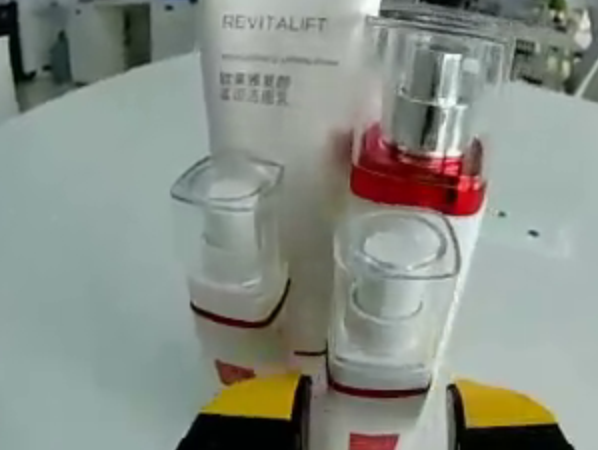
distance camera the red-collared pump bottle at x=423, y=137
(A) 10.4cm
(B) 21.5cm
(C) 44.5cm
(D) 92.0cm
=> A
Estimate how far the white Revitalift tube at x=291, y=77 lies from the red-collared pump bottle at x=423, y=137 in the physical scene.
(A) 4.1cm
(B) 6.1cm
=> A
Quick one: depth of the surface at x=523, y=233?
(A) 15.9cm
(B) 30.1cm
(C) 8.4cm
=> B
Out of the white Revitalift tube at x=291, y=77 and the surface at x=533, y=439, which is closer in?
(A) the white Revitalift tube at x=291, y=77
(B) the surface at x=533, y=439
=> B
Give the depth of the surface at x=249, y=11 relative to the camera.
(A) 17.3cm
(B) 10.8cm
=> B
